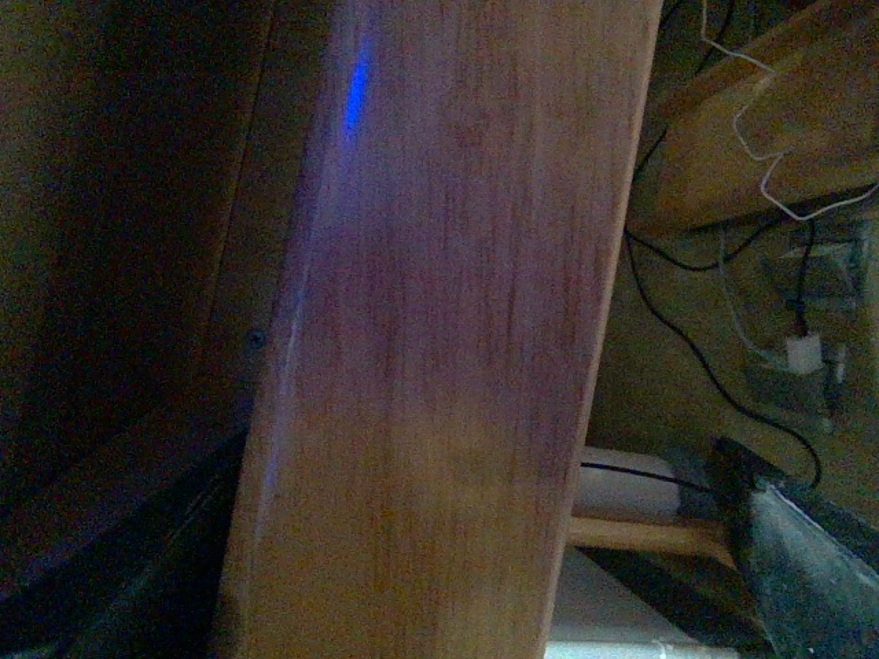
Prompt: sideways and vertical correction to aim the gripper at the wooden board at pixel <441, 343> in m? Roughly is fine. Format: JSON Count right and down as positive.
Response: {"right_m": -0.01, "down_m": -0.03}

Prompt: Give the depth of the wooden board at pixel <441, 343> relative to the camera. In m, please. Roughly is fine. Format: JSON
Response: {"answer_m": 0.07}

